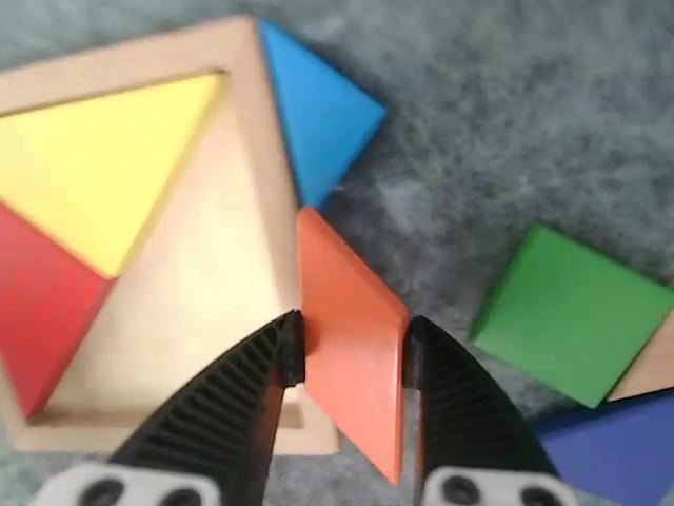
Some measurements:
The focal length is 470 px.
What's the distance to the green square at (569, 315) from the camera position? Around 120 millimeters.
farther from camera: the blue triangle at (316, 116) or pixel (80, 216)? That would be pixel (80, 216).
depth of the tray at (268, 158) I'd estimate 122 millimeters.
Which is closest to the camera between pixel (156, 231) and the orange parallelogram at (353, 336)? Pretty sure it's the orange parallelogram at (353, 336).
